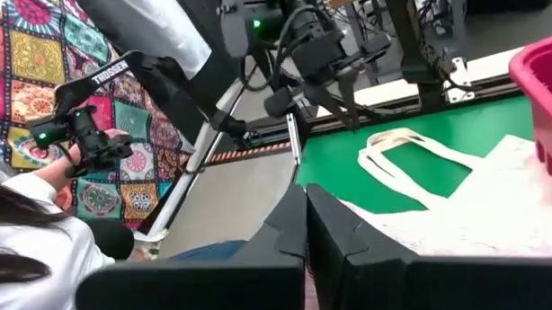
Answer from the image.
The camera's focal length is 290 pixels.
- At what distance from the camera does the spot at <128, 212> appear? Tell me briefly.
- It's roughly 2.18 m from the lens.
- At what distance from the camera does the spot at <104, 128> appear? Tell me briefly.
- It's roughly 2.12 m from the lens.
- At what distance from the camera does the spot at <519, 94> appear? Tell me briefly.
- It's roughly 0.66 m from the lens.
- At what distance from the camera does the spot at <529, 131> appear? Tell me briefly.
- It's roughly 0.58 m from the lens.
- At what distance from the camera does the spot at <244, 199> appear? Tell me briefly.
- It's roughly 2.20 m from the lens.
- At what distance from the camera does the spot at <298, 12> appear? Tell me briefly.
- It's roughly 0.39 m from the lens.
- Camera distance of the spot at <538, 35>? Tell me briefly.
- 1.82 m from the camera.
